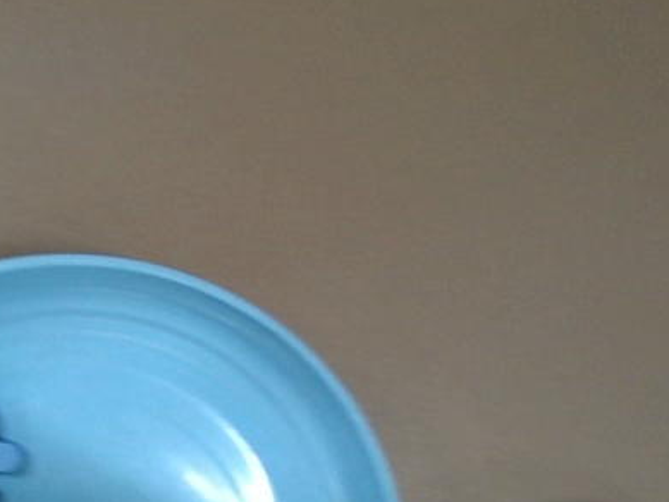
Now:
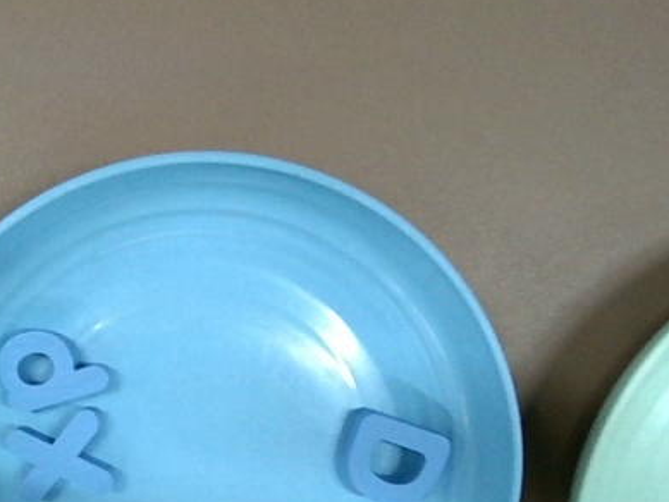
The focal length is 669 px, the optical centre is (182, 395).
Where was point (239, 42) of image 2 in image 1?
[258, 190]
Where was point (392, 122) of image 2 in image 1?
[368, 315]
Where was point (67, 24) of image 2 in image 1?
[106, 108]
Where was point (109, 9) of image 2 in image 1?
[150, 111]
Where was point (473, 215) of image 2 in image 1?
[411, 423]
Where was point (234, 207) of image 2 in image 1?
[205, 338]
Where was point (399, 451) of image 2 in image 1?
out of view
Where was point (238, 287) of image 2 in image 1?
[179, 414]
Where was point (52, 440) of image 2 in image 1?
out of view
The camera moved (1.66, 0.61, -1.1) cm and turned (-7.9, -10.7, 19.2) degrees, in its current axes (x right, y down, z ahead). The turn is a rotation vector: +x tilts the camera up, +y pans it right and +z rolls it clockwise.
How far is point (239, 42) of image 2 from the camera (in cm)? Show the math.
Same point in image 1: (258, 190)
Lens distortion: small
With the camera's turn undone = (258, 190) rotated by (7.9, 10.7, -19.2) degrees = (299, 40)
Shift in x = 299 − 239 = 60 px
Pixels from centre = 299 − 182 = 117 px
Depth = (focal length × move right − pixels from centre × move ahead) ÷ shift = (669 × 1.66 − 117 × (-1.1)) ÷ 60 = (1110.54 − (-128.7)) ÷ 60 = 1239.24 ÷ 60 = 20.7 cm
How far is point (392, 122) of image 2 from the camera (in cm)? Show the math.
Same point in image 1: (368, 315)
Lens distortion: small
With the camera's turn undone = (368, 315) rotated by (7.9, 10.7, -19.2) degrees = (460, 126)
Shift in x = 460 − 392 = 68 px
Pixels from centre = 460 − 182 = 278 px
Depth = (focal length × move right − pixels from centre × move ahead) ÷ shift = (669 × 1.66 − 278 × (-1.1)) ÷ 68 = (1110.54 − (-305.8)) ÷ 68 = 1416.34 ÷ 68 = 20.8 cm
